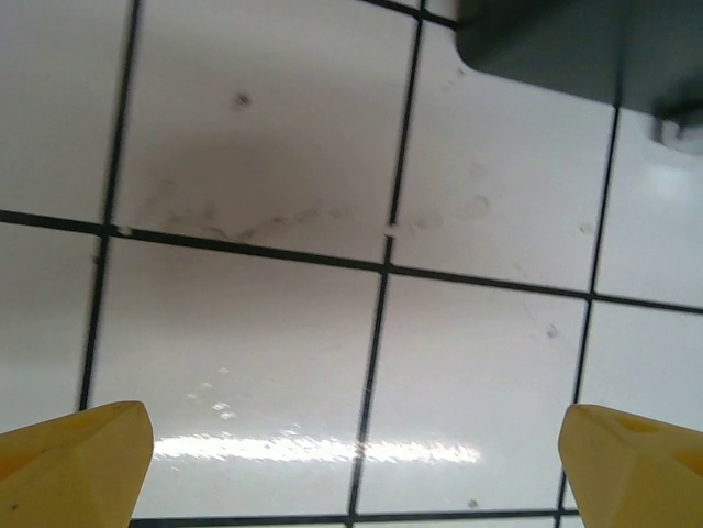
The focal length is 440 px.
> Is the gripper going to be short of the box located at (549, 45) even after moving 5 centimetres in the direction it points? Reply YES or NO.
YES
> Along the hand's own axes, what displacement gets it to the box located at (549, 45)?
right: 67 millimetres, up: 74 millimetres, forward: 99 millimetres
